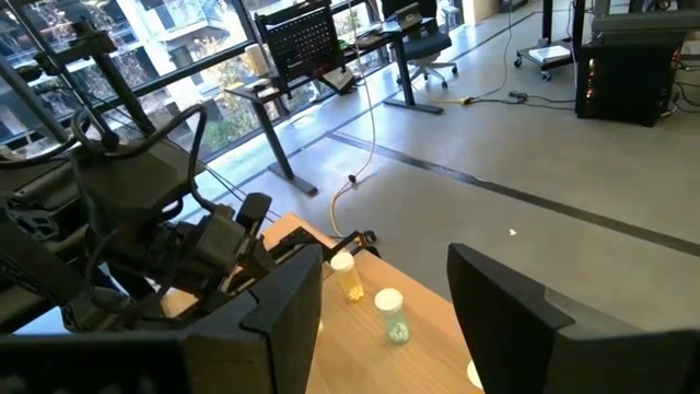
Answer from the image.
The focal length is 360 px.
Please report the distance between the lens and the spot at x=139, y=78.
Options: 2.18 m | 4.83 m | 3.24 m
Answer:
3.24 m
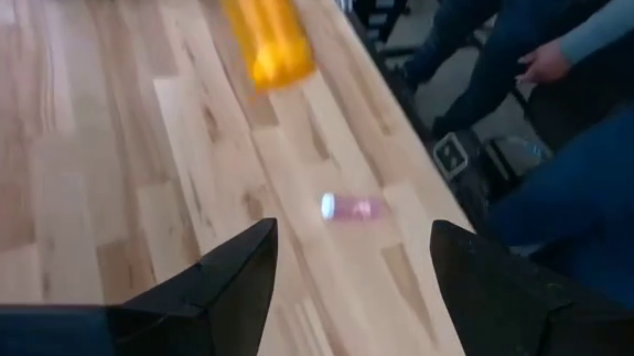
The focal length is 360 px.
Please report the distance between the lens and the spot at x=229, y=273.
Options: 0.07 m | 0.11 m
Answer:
0.07 m
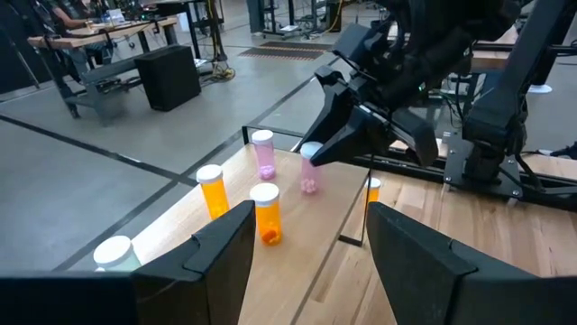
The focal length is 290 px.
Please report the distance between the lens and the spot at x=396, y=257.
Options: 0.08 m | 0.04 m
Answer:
0.08 m
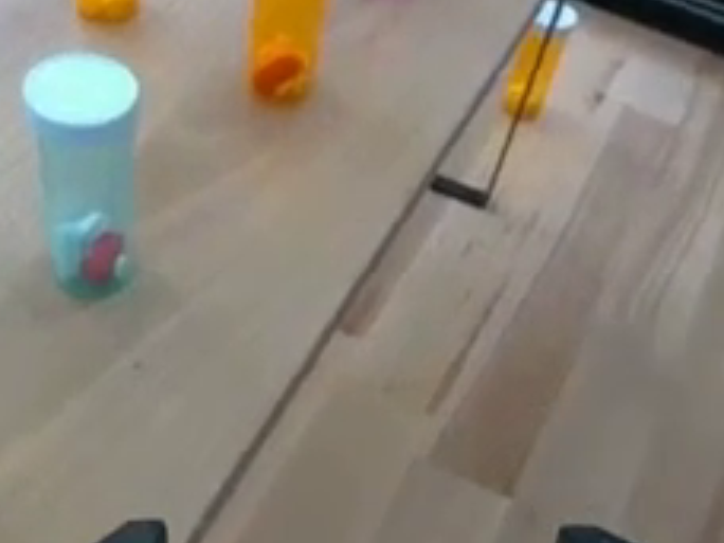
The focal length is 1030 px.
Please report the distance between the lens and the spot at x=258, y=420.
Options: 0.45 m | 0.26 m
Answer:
0.26 m
